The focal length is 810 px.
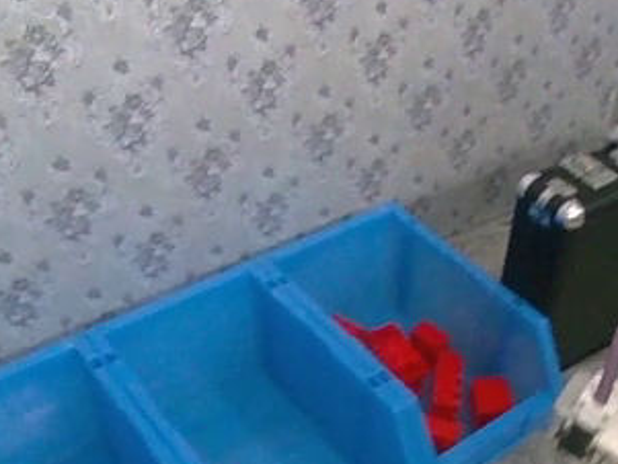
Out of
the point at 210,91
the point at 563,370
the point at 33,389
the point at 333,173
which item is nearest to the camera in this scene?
the point at 33,389

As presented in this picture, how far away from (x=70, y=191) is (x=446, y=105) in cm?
37.7

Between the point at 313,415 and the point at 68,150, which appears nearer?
the point at 68,150

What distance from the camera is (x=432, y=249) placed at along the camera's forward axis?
28.59 inches

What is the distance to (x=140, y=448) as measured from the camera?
0.57 m

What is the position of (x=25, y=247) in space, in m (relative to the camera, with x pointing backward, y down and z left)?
(-0.663, 0.014, 0.219)

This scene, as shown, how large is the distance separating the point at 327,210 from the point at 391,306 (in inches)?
4.51

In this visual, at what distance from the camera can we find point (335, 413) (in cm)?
64.9

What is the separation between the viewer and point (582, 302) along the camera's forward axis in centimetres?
66.4

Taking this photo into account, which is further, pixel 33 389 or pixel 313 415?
pixel 313 415

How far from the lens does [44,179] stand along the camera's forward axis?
25.33 inches

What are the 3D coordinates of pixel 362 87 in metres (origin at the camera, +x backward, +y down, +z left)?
(-0.758, -0.130, -0.051)

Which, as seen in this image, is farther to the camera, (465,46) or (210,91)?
(465,46)

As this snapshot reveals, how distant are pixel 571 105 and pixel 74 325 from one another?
23.43 inches

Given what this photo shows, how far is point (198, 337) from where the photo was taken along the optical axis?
69.6 cm

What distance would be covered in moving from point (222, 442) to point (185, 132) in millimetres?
258

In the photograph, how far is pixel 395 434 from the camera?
0.58m

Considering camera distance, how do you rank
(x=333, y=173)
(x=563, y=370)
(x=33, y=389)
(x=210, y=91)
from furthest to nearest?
(x=333, y=173), (x=563, y=370), (x=210, y=91), (x=33, y=389)

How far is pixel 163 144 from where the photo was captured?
68.2cm

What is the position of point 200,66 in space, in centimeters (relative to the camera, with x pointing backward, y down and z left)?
(-66.2, -12.6, 8.2)

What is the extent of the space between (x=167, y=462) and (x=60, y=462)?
0.17 metres

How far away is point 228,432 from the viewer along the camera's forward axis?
690mm

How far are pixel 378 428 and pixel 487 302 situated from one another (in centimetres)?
16.0
